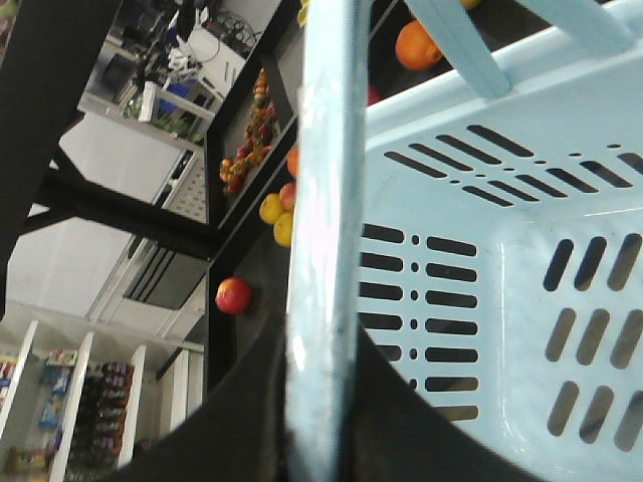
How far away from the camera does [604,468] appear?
0.262 m

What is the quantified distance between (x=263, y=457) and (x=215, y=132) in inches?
81.06

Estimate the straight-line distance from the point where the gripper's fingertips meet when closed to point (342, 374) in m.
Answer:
0.041

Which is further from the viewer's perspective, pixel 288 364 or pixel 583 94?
pixel 583 94

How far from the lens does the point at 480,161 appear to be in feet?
0.843

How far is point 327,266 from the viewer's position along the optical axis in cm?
8.7

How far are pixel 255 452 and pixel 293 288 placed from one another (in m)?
0.030

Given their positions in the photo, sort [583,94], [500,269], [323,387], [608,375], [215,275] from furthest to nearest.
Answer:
1. [215,275]
2. [500,269]
3. [608,375]
4. [583,94]
5. [323,387]

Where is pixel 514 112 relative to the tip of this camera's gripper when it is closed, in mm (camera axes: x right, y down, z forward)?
(84, -75, 88)

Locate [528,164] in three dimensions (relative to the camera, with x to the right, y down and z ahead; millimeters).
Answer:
(110, -28, 255)

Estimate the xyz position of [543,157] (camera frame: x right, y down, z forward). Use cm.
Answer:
(11.3, -3.1, 24.6)

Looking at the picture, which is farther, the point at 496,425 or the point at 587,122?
the point at 496,425

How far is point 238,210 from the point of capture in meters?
1.452

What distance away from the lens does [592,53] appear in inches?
6.86

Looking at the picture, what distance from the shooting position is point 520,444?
0.974ft

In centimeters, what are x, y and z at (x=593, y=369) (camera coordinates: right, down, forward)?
(15.7, 8.4, 28.2)

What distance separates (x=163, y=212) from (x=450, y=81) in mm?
1264

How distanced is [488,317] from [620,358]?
7.9 centimetres

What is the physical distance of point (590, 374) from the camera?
28.2 centimetres

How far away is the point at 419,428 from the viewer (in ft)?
0.232

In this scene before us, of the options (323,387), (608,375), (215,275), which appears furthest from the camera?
(215,275)

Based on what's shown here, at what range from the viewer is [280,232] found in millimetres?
1138

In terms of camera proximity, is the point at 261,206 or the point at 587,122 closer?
the point at 587,122

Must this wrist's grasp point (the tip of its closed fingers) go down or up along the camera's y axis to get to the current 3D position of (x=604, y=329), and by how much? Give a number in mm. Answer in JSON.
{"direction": "down", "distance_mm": 32}

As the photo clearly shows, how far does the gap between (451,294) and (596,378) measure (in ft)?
0.297

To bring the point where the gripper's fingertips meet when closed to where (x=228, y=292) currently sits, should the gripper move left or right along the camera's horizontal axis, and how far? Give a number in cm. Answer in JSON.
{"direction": "left", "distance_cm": 20.7}
